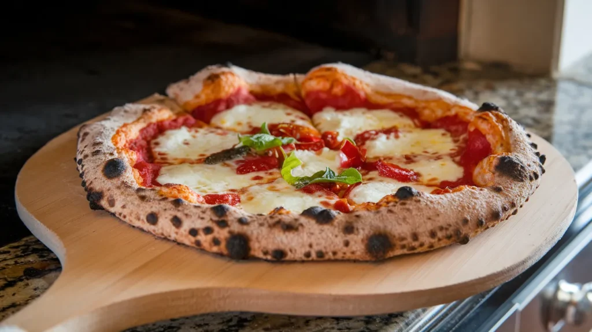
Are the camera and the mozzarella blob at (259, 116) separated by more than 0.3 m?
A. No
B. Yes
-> B
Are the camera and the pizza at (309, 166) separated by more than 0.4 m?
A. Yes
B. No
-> A
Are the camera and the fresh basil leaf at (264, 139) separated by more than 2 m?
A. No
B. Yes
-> A
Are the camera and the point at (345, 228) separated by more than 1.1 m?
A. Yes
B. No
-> B
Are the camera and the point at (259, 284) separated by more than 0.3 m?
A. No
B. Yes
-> B
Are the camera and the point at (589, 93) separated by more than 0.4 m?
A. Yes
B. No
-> A
